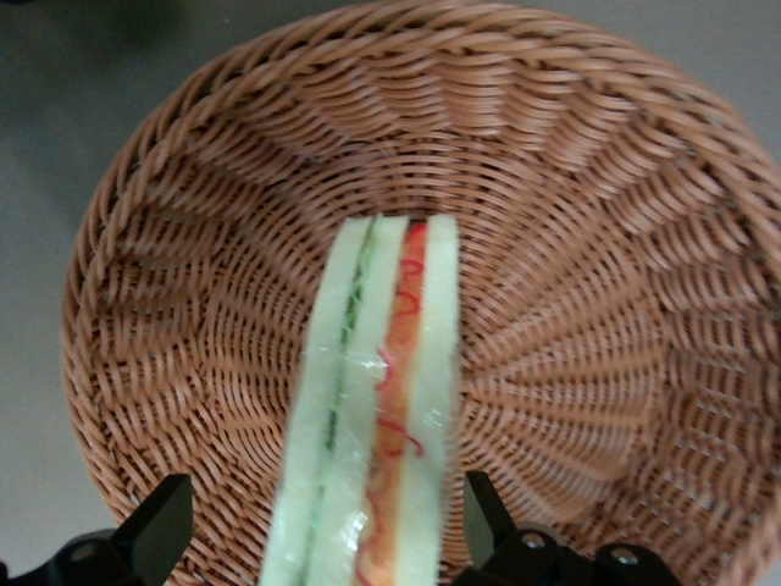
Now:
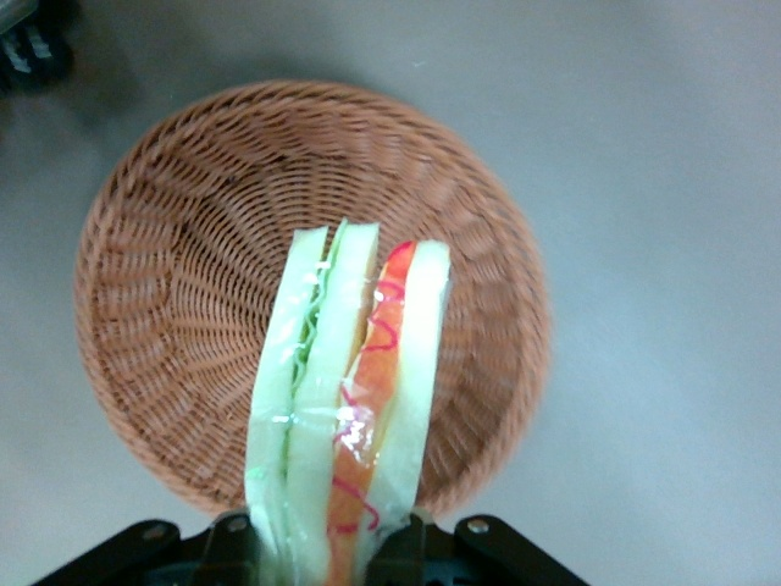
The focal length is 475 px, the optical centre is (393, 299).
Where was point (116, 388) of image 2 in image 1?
[122, 462]
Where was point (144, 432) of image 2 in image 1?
hidden
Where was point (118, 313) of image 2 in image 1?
[130, 352]
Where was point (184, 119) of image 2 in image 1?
[260, 55]
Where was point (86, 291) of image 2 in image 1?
[81, 322]
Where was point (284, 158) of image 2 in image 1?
[402, 133]
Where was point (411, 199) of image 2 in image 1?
[594, 214]
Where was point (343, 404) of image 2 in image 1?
moved
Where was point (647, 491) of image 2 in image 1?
out of view
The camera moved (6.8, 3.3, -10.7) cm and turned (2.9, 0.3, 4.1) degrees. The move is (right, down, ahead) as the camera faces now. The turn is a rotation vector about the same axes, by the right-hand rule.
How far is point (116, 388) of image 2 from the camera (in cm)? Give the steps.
In image 1: (122, 462)
Lens distortion: small
Without the rotation = (122, 462) rotated by (-2.9, -0.3, -4.1) degrees = (127, 510)
Parallax in y = 510 − 388 = 122 px
Pixels from centre = 510 − 299 = 211 px
Depth = (focal length × move down − pixels from centre × move ahead) / parallax = (475 × 3.3 − 211 × (-10.7)) / 122 = (1567.5 − (-2257.7)) / 122 = 3825.2 / 122 = 31.4 cm
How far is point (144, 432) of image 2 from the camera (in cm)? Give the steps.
In image 1: hidden, so can't triangulate
Depth by eye ≈ 32.0 cm
